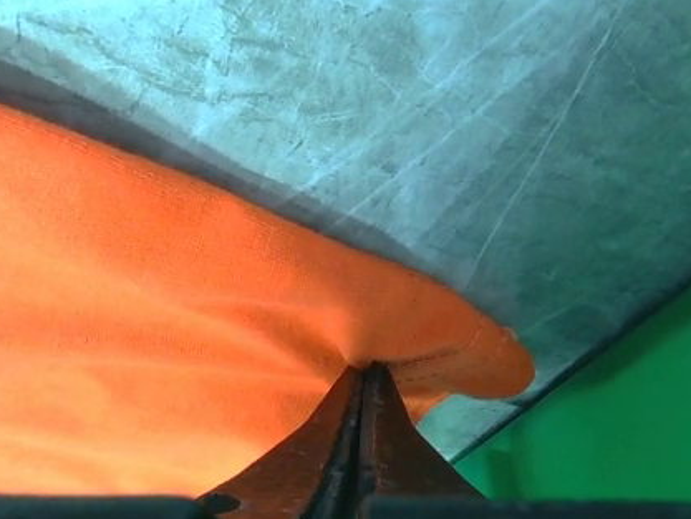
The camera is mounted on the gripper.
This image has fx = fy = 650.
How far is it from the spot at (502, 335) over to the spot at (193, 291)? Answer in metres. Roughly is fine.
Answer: ~0.07m
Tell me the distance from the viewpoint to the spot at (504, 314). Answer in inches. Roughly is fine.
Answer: ~5in
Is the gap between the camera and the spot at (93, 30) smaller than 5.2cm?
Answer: no
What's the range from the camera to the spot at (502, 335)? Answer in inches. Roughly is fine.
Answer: ~5in
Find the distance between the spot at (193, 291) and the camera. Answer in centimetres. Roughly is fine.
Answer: ~11cm
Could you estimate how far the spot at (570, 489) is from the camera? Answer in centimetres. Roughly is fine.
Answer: ~14cm
